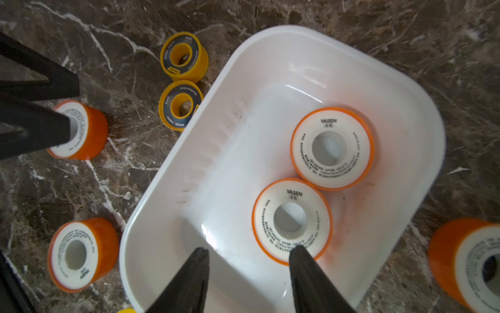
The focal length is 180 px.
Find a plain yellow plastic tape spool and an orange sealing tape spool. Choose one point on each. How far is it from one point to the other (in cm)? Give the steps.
Plain yellow plastic tape spool: pixel (183, 54), depth ≈ 22.6 cm
Orange sealing tape spool: pixel (82, 257), depth ≈ 20.5 cm
Offset across the image ≈ 25.7 cm
Depth offset = 22.6 − 20.5 = 2.1 cm
Distance = √(offset across the image² + depth offset²) = √(25.7² + 2.1²) = 25.8 cm
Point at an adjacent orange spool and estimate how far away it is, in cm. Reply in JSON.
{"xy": [86, 145], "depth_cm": 21.8}
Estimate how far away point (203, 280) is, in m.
0.086
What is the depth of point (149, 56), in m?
0.241
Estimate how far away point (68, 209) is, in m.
0.238
